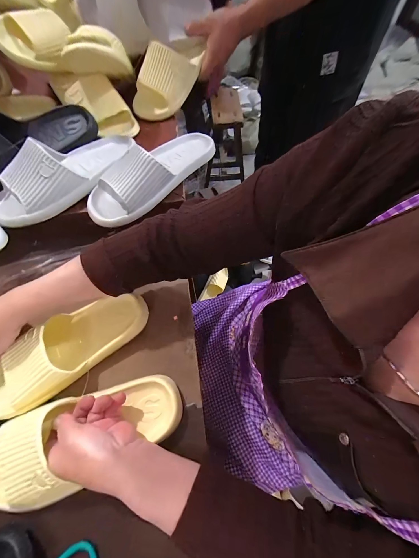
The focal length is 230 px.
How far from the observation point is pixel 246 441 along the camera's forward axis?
0.46m

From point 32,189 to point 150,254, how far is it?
25.7 centimetres

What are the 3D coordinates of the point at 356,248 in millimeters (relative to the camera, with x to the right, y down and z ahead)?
(106, -22, 165)

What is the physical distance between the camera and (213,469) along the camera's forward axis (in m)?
0.29

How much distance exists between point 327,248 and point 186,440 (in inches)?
11.87

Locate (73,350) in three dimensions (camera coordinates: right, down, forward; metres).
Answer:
(-0.207, 0.109, 0.338)

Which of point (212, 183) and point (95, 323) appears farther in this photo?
point (212, 183)

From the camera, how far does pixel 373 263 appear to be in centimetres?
15.4

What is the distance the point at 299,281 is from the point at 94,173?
0.40 metres

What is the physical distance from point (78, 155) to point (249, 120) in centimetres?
160.9

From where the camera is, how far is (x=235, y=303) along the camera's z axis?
0.56 metres

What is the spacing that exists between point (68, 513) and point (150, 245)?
35.0 centimetres

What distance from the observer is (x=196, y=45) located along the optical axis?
515mm

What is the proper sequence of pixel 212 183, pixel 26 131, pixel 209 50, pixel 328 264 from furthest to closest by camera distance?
1. pixel 212 183
2. pixel 209 50
3. pixel 26 131
4. pixel 328 264

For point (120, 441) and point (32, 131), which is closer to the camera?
point (120, 441)

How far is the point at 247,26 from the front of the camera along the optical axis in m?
0.48

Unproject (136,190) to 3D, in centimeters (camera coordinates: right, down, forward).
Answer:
(-11.7, -14.1, 35.8)

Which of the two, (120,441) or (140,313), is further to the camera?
(140,313)

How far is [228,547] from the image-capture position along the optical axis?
8.69 inches

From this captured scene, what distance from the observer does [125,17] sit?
479mm

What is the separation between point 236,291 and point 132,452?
0.39 m

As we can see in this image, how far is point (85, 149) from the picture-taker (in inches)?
17.42

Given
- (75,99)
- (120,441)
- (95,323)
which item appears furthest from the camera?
(75,99)
